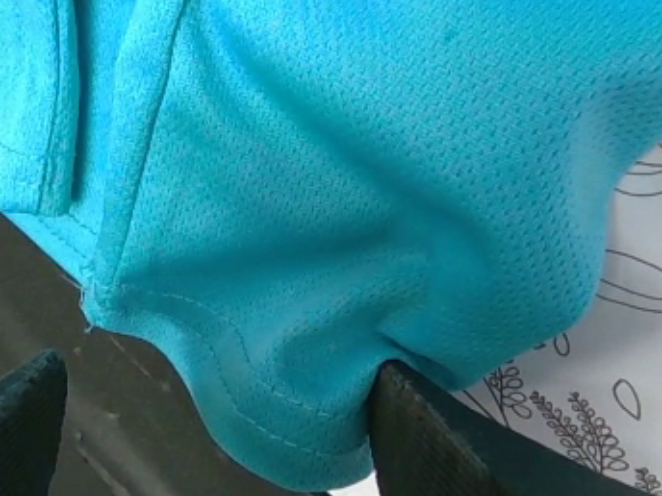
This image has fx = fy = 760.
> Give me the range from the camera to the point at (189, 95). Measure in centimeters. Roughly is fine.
About 13 cm.
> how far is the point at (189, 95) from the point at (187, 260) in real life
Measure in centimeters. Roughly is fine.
About 3 cm.
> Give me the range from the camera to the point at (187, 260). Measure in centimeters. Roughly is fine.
About 14 cm.
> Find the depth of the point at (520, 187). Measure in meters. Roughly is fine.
About 0.11 m.
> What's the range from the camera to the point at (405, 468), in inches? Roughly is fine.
About 5 in.
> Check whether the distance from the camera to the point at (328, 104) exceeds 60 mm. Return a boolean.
True
